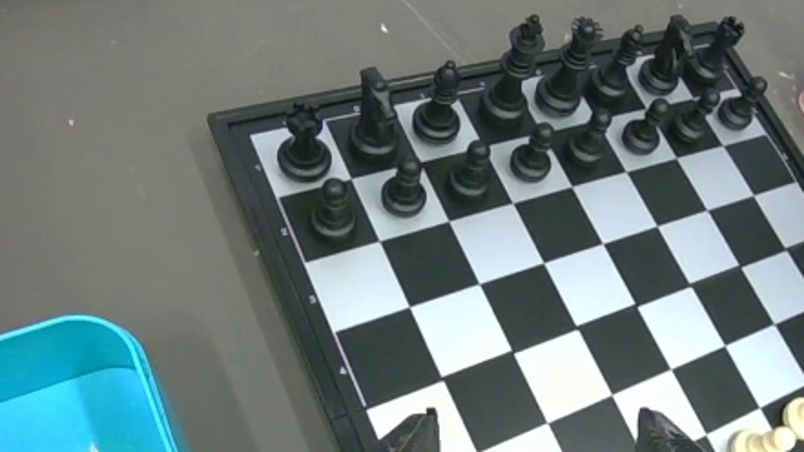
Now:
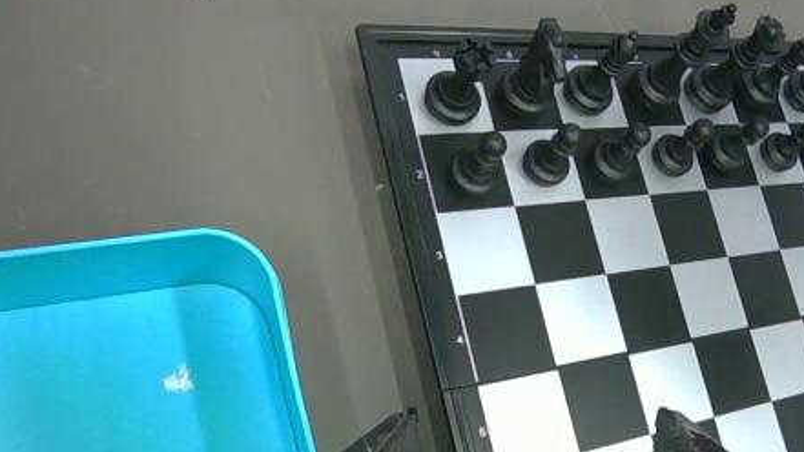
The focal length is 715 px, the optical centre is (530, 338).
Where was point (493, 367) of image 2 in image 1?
[379, 390]
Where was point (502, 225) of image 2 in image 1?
[370, 260]
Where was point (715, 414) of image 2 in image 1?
[613, 392]
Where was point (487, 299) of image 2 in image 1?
[364, 330]
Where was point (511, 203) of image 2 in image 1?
[376, 239]
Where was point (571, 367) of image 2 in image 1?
[457, 375]
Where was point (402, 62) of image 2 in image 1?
[254, 138]
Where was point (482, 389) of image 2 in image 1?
[370, 411]
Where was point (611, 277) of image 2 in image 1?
[486, 286]
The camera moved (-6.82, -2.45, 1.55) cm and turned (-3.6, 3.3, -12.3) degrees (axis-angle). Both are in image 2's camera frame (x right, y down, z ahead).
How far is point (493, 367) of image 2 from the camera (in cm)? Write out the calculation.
Same point in image 1: (379, 390)
Lens distortion: small
With the camera's turn undone = (379, 390) rotated by (3.6, -3.3, 12.3) degrees = (333, 308)
Parallax in x = 333 - 493 = -160 px
Pixels from centre = 333 - 530 = -197 px
Depth = (focal length · move right - pixels from centre · move ahead) / parallax = (715 · (-6.82) - (-197) · 1.55) / (-160) = (-4876.3 - (-305.35)) / (-160) = -4570.95 / (-160) = 28.6 cm
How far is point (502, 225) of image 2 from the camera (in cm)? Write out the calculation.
Same point in image 1: (370, 260)
Lens distortion: small
With the camera's turn undone = (370, 260) rotated by (3.6, -3.3, 12.3) degrees = (350, 175)
Parallax in x = 350 - 502 = -152 px
Pixels from centre = 350 - 530 = -180 px
Depth = (focal length · move right - pixels from centre · move ahead) / parallax = (715 · (-6.82) - (-180) · 1.55) / (-152) = (-4876.3 - (-279)) / (-152) = -4597.3 / (-152) = 30.2 cm
